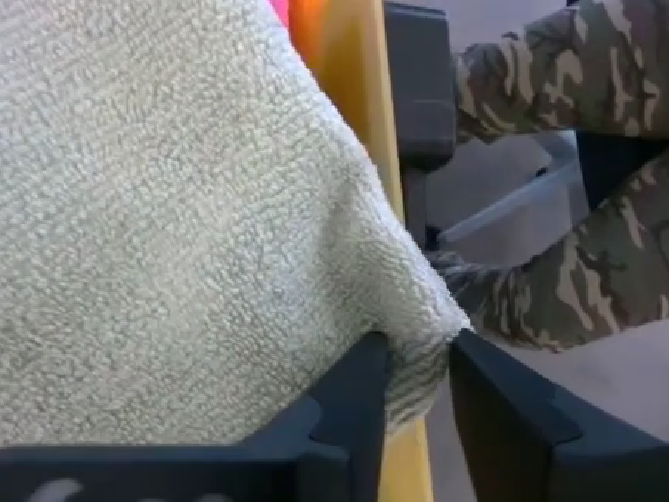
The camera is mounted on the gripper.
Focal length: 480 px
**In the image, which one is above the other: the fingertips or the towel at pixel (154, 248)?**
The towel at pixel (154, 248)

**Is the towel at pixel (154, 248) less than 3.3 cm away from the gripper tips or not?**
No

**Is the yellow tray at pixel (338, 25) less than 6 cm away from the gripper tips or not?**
No

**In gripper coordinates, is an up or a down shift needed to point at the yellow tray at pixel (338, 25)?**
Up

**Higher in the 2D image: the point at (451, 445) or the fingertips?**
The fingertips

